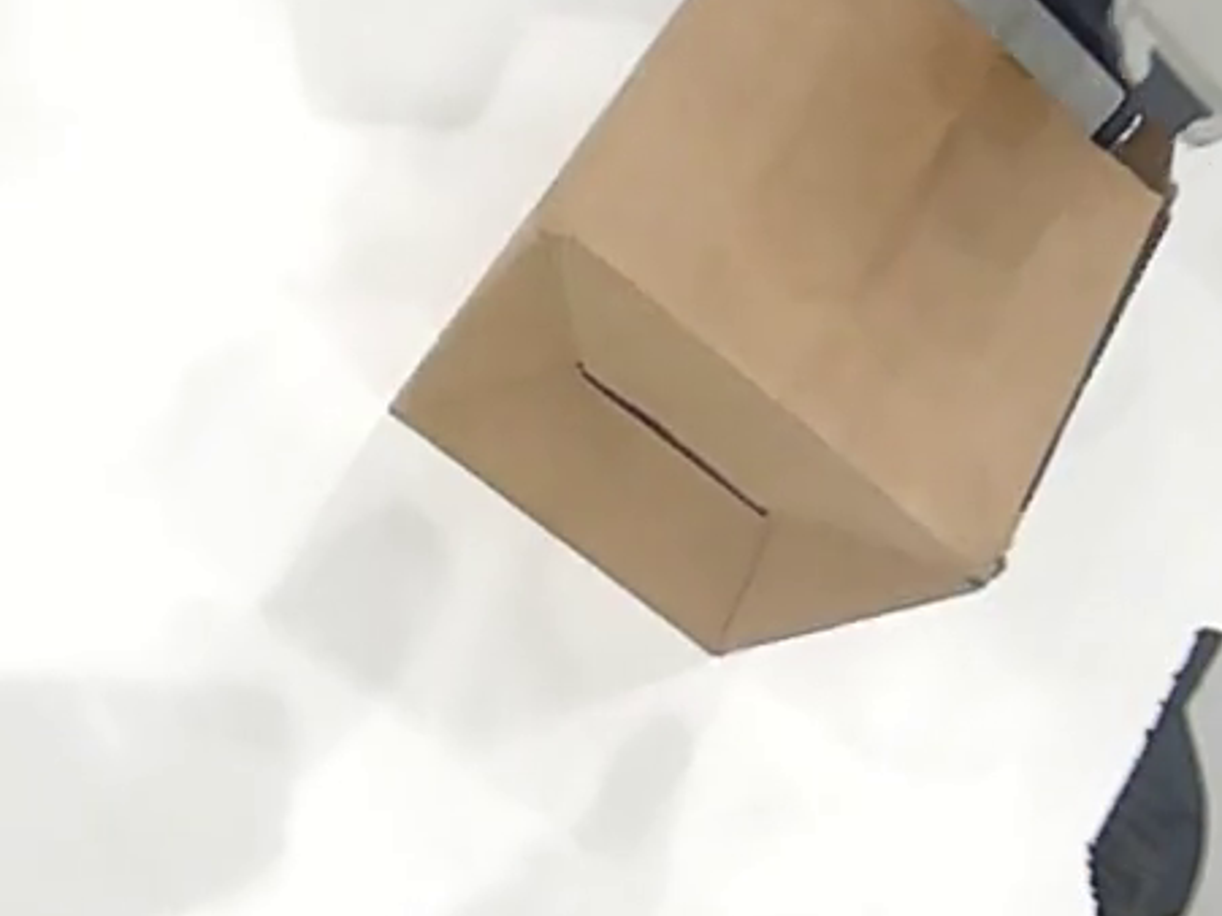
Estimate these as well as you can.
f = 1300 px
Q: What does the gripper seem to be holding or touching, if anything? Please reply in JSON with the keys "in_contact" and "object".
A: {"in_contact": true, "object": "brown bag or box"}
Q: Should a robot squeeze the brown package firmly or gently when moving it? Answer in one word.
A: Gently
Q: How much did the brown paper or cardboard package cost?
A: The photo doesn't show any price, so I can't tell what it cost.
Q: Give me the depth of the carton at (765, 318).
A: 17.7 centimetres
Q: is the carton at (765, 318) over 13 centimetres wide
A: no
